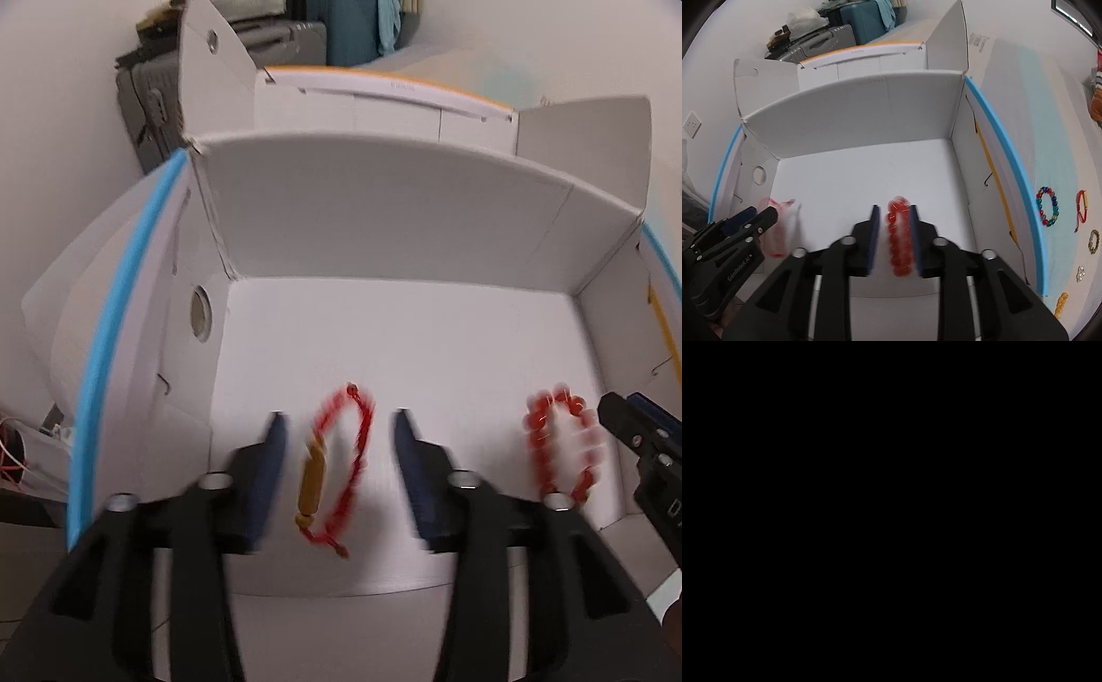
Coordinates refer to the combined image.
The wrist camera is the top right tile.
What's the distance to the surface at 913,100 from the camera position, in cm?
18.5cm

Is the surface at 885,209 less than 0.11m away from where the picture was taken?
Nope

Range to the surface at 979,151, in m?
0.154m

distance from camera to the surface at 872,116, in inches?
8.0in

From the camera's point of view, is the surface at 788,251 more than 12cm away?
Yep

